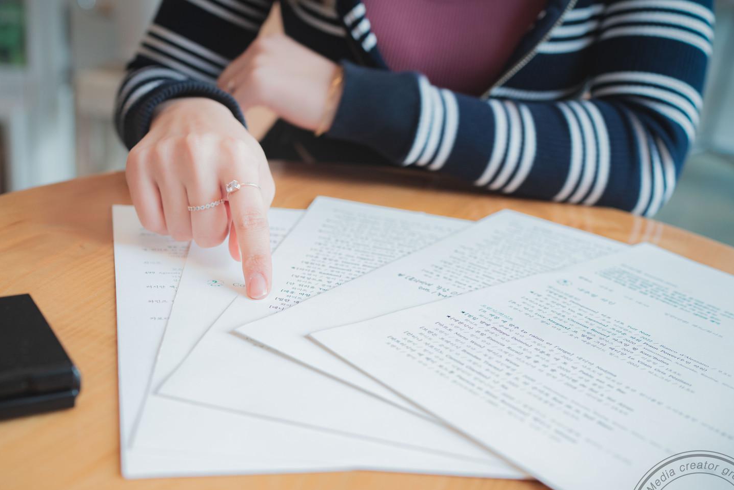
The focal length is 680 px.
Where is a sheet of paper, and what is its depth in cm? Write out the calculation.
Position in the image: (219, 428)
Edge pixels: (114, 209), (421, 472)
Apparent span = sqrt((421 - 114)^2 + (472 - 209)^2) = 404 px
Real span ≈ 20.5 cm
Distance = focal length * real span / apparent span = 680 * 20.5 / 404 = 34.5 cm
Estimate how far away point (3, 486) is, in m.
0.311
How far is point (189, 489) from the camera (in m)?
0.318
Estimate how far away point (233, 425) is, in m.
0.346
